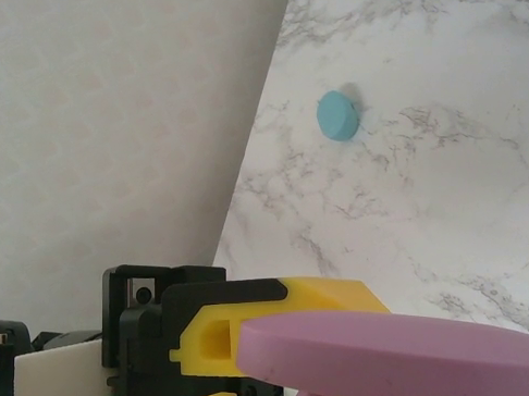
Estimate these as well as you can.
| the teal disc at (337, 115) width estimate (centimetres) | 5.0 |
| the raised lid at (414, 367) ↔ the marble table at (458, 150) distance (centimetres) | 36.8 |
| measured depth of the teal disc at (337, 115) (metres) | 0.475 |
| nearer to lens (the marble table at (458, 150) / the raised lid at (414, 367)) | raised lid |
